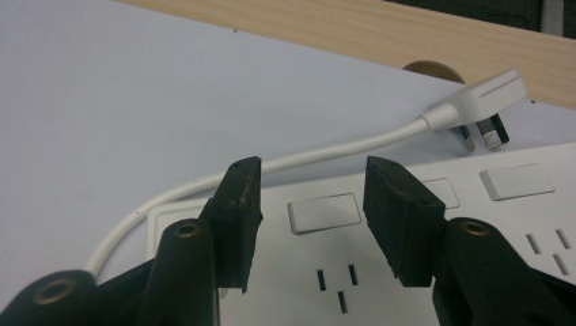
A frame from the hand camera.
<question>What's the camera's distance to the white plug at (480, 102) in mm? No need to be exact. Just the number.</question>
<answer>139</answer>
<question>Tell me the distance from the viewpoint to the three-slot socket at (336, 284). I need it in mm. No need to be exact. Just the number.</question>
<answer>114</answer>
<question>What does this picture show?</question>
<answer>A black two-fingered gripper is over a white power strip with switches and sockets, with a white cable and plug lying beside it.</answer>
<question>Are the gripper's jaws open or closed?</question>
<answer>They are open.</answer>
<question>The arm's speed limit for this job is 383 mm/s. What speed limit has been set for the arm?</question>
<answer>The arm's speed limit is set to 383 mm/s.</answer>
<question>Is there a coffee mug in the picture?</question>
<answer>No, there is no coffee mug in view.</answer>
